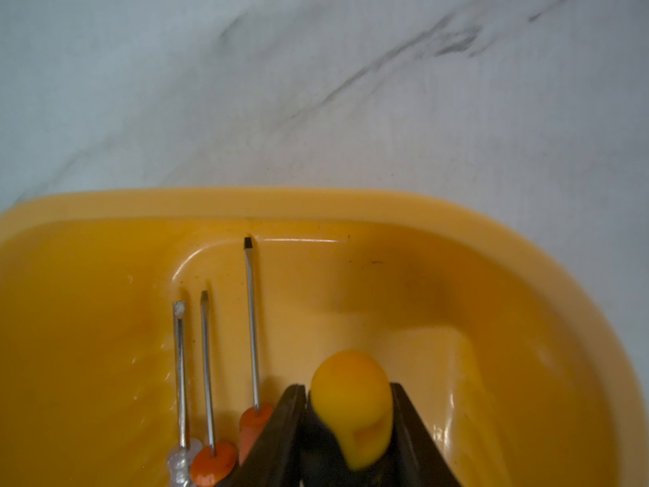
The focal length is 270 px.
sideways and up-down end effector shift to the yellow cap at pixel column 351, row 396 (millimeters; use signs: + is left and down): (-1, -24)
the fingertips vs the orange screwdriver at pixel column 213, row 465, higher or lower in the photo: higher
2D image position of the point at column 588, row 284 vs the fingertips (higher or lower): higher
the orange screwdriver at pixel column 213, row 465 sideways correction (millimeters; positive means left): +61
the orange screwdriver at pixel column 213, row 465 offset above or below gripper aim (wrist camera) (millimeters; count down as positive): +52
